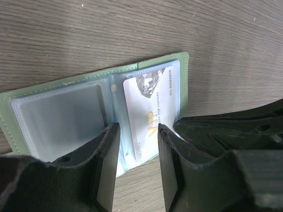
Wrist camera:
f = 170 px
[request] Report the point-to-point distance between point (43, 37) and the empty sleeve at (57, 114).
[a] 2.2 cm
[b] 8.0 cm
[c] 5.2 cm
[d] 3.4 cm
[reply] c
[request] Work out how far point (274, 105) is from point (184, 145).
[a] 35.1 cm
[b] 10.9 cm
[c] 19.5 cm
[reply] b
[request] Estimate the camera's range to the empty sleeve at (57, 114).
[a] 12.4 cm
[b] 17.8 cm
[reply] a
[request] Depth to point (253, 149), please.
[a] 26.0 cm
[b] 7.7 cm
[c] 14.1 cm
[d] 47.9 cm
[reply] c
